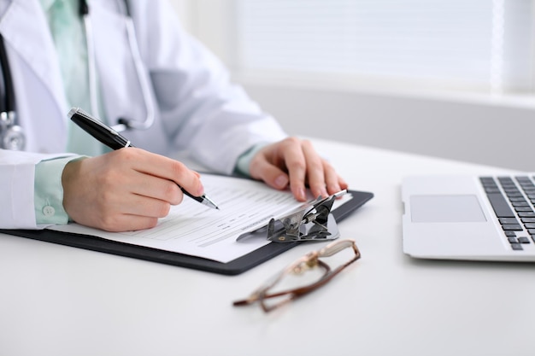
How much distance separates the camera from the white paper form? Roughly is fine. Close to 88 centimetres.
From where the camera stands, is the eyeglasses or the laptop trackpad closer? The eyeglasses, I think.
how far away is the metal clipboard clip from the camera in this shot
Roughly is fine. Looks like 86 centimetres.
